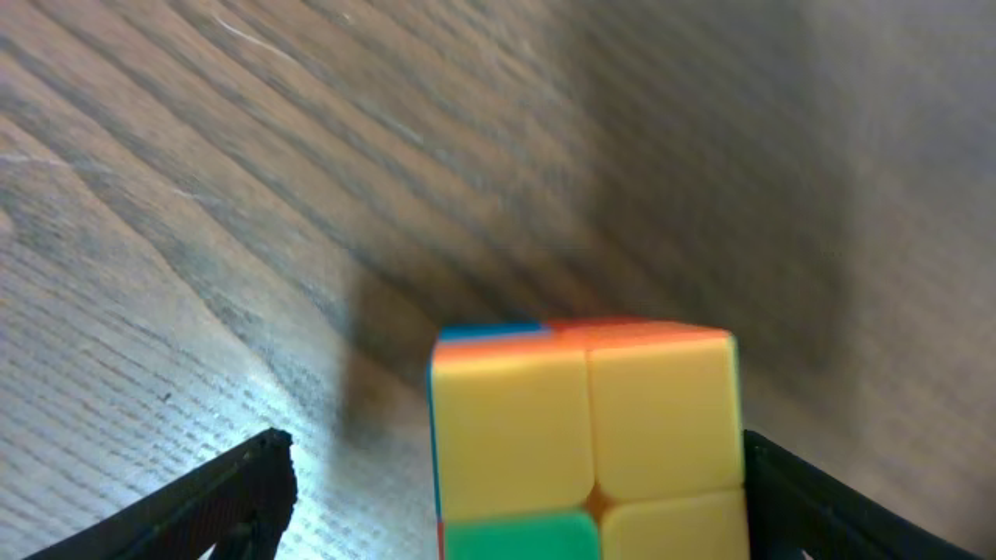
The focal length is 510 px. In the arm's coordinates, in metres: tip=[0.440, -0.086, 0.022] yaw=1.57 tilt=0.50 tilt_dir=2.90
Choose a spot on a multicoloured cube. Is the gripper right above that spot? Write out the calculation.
Multicoloured cube: pixel (585, 409)
Going straight down, the gripper lands at: (497, 459)
Error right in the image ~ 0.011 m
Error up in the image ~ 0.014 m
Image right, in the arm's axes = (cos(yaw), sin(yaw)) = (cos(1.57), sin(1.57)) = (0.001, 1.000)
Image up, in the arm's axes = (-sin(yaw), cos(yaw)) = (-1.000, 0.001)
Move = error right * image right + error up * image up = 0.011 * (0.001, 1.000) + 0.014 * (-1.000, 0.001) = (-0.014, 0.011) m
Target = tip + move = (0.440, -0.086) + (-0.014, 0.011) = (0.426, -0.075) m
Length of the move = sqrt((-0.014)**2 + 0.011**2) = 0.018 m
Lined up (within 0.02 m)? 0.018 < 0.02, so yes
